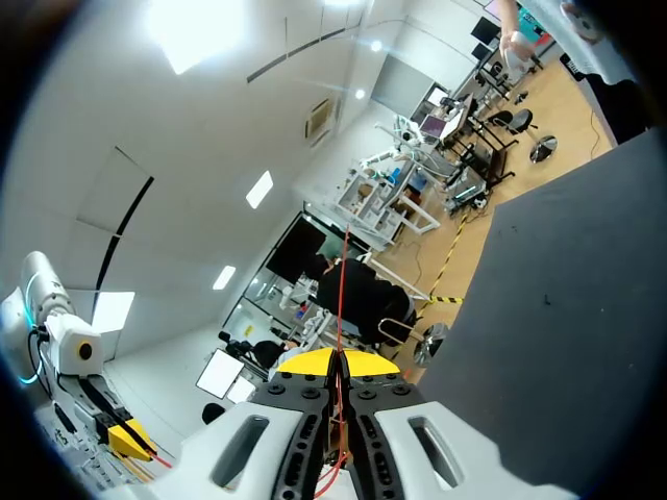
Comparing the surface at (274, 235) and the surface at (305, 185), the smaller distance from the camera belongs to the surface at (305, 185).
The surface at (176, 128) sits 1.19 m from the camera.
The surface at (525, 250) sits 0.28 m from the camera.
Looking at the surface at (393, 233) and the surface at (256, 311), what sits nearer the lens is the surface at (393, 233).
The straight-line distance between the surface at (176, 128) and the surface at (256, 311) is 5.01 m.
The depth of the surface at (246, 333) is 5.31 m.
